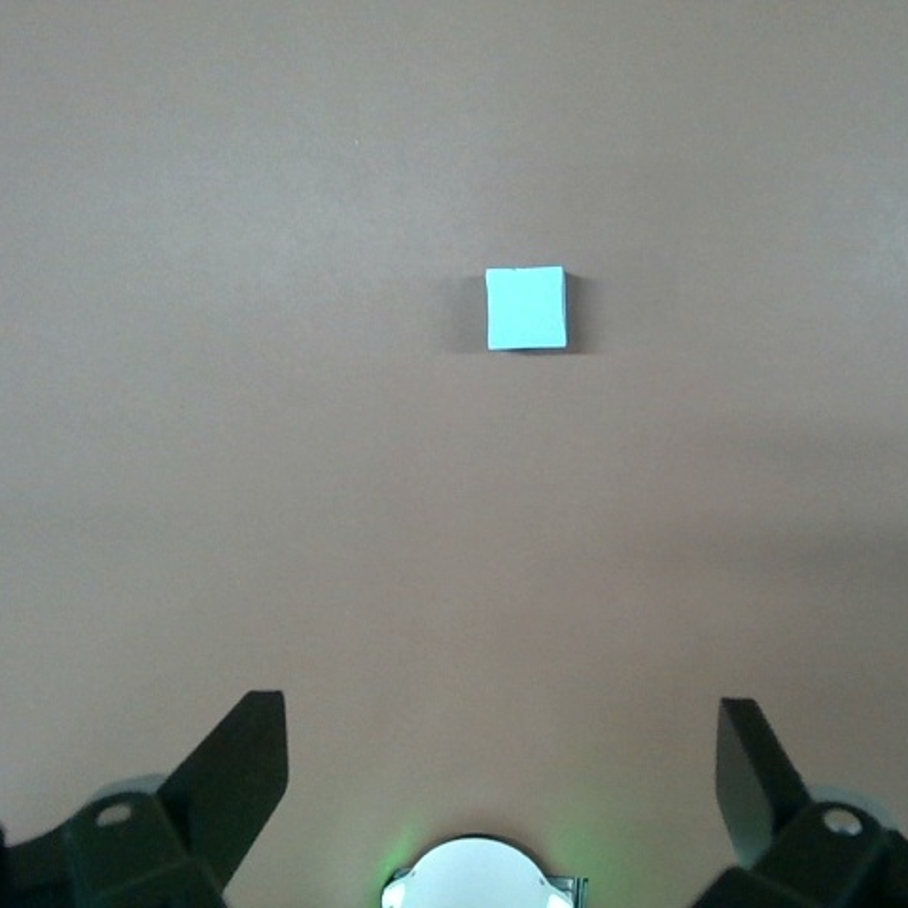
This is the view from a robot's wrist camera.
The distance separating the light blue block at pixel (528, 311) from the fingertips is 17.2 in.
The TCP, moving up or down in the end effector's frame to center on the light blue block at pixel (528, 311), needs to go 5.6 in up.
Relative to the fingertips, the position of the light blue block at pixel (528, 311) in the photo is higher.
